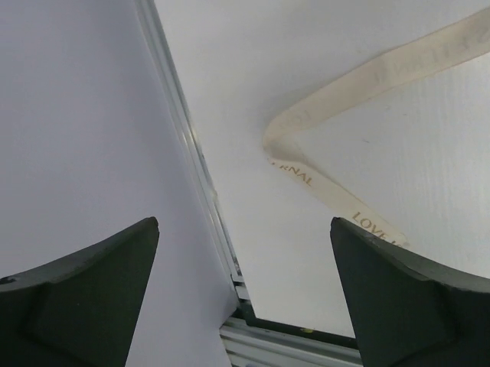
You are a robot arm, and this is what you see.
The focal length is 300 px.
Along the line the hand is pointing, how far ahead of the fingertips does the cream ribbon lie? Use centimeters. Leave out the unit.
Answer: 10.6
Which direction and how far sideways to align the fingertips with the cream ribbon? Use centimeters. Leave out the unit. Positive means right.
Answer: +13.6
